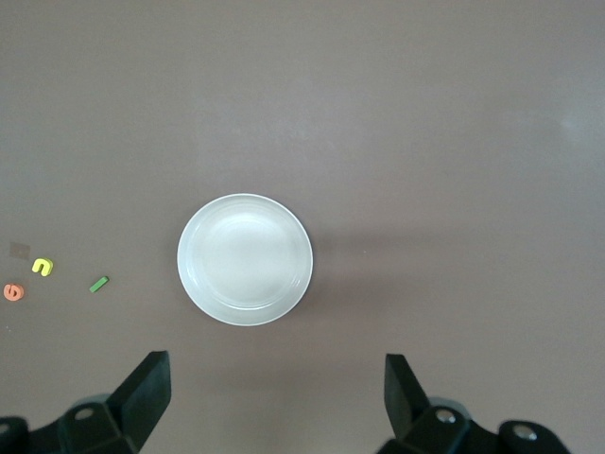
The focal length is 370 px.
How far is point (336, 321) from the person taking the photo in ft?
1.867

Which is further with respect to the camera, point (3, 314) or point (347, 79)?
point (3, 314)

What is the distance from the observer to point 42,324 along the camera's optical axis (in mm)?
569

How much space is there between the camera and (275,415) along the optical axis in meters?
0.590

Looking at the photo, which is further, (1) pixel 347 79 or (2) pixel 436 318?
(2) pixel 436 318

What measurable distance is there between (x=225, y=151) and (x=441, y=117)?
320 mm

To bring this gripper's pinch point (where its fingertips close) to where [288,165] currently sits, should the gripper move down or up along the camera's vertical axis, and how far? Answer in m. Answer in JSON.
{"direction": "up", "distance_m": 0.153}

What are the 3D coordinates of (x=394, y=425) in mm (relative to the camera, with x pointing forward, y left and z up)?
(131, -32, -71)

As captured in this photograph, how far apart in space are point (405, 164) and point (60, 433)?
0.512m

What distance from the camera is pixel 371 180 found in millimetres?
542

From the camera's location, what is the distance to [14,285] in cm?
55.6

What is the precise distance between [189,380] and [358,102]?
504 mm

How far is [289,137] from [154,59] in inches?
8.72

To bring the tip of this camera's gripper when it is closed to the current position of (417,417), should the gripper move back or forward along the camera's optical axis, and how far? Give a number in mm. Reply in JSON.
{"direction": "back", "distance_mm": 54}

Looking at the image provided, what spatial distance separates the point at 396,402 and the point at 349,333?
1.494 ft

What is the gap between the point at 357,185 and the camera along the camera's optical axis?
1.782 feet

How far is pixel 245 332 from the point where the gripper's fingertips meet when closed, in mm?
429

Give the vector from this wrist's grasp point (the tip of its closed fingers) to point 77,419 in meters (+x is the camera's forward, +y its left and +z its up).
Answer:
(-0.062, 0.053, 0.006)

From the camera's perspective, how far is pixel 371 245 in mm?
554

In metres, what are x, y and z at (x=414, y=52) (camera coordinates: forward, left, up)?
(0.518, -0.156, 0.251)

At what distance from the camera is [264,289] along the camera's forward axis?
1.829 feet

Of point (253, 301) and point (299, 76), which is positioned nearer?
point (299, 76)

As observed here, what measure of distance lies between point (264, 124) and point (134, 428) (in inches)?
18.35

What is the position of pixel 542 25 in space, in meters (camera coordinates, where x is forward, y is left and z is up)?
(0.514, -0.337, 0.289)

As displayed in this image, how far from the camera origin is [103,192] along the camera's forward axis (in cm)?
54.2
